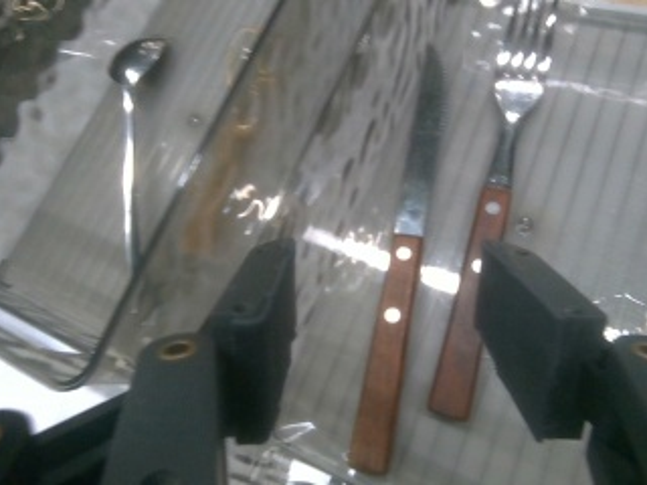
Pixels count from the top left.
Question: How far off is the knife at (403, 281) from whoever took this picture? Round it. Spell it out.
Answer: nineteen centimetres

Question: Tell me the distance between the knife at (403, 281) and point (443, 37). Round it. Spell it out.
Answer: fourteen centimetres

Question: Which is closer to where the photo was taken from, point (617, 178) or the spoon at (130, 152)?
Answer: point (617, 178)

